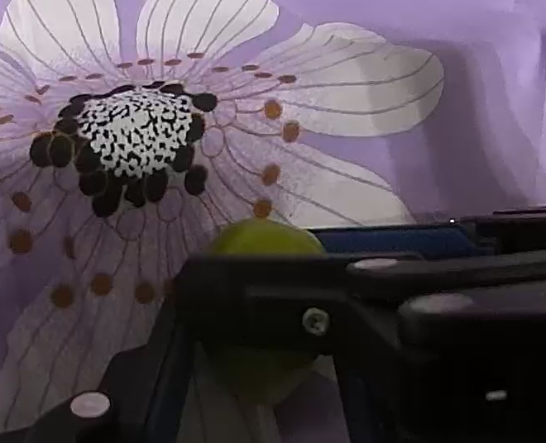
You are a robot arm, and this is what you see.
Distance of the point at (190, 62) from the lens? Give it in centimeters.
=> about 16.7cm
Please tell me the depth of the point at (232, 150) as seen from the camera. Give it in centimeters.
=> about 14.1cm
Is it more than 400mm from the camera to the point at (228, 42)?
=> no
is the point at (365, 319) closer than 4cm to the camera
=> no
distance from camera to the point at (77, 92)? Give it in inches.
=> about 5.4in
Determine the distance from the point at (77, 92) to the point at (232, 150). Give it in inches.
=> about 2.0in
